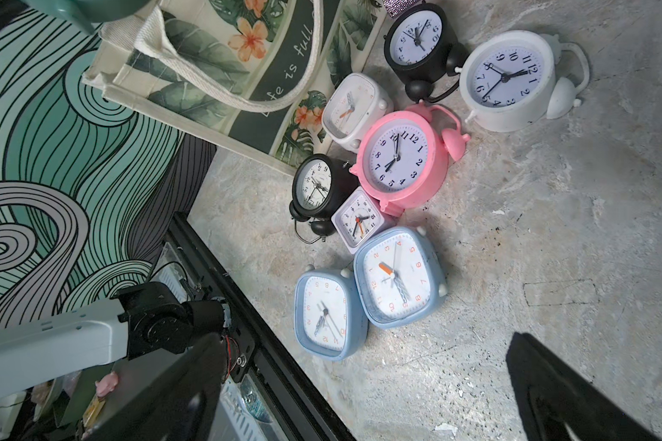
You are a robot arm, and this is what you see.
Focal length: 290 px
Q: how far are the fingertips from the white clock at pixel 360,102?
33.7 centimeters
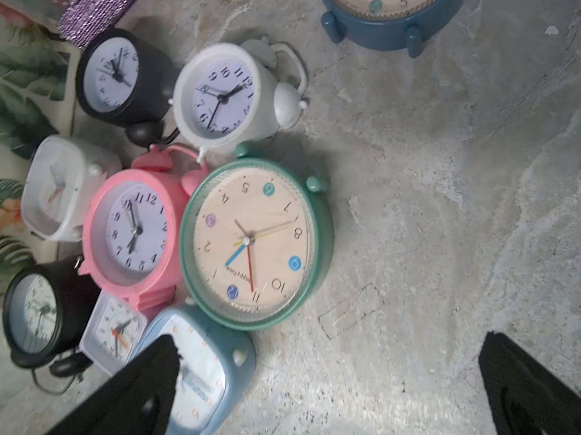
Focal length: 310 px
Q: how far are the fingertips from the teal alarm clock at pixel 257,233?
16.9 centimeters
